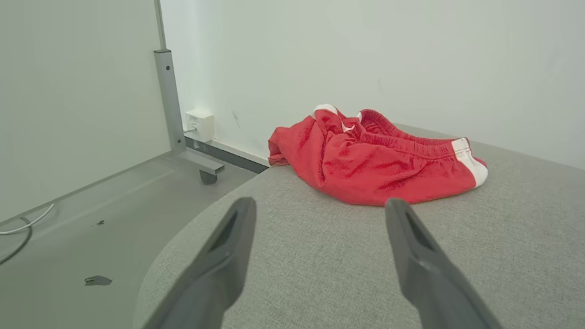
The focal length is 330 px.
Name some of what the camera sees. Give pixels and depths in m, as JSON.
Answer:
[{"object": "pale partition panel", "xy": [15, 78], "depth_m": 0.674}]

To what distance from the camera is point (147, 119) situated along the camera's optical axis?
3.029 ft

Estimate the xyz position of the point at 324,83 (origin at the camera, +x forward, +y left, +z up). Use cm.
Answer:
(82.7, -8.1, 20.2)

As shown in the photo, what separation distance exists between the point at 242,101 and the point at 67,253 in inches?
23.53

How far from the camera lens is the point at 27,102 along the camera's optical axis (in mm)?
700

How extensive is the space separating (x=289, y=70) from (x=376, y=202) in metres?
0.620

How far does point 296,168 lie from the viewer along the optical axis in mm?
403

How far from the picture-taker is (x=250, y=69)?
0.940 meters

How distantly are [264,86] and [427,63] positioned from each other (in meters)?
0.436

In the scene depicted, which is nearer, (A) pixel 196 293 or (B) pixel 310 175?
(A) pixel 196 293

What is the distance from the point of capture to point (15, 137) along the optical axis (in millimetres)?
694

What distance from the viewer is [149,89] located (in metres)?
0.908

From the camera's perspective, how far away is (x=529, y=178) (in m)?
0.379

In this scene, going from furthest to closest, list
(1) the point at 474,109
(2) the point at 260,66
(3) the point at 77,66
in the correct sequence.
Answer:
1. (2) the point at 260,66
2. (3) the point at 77,66
3. (1) the point at 474,109

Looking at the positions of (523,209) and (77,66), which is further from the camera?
(77,66)

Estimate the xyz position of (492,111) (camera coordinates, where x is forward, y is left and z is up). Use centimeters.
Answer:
(64.2, -40.9, 10.9)

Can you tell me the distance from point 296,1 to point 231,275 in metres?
0.832

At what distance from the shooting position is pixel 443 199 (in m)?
0.338
